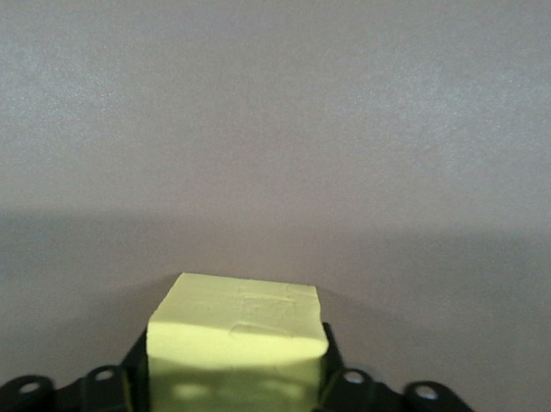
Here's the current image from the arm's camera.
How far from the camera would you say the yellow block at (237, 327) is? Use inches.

~5.1 inches.

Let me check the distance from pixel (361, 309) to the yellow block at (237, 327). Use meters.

~0.078 meters.

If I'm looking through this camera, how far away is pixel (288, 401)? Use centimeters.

~12.7 centimeters.

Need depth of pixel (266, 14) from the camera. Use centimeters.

~17.0 centimeters.

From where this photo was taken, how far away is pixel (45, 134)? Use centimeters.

~17.1 centimeters.

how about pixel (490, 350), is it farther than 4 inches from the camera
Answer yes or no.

Yes.

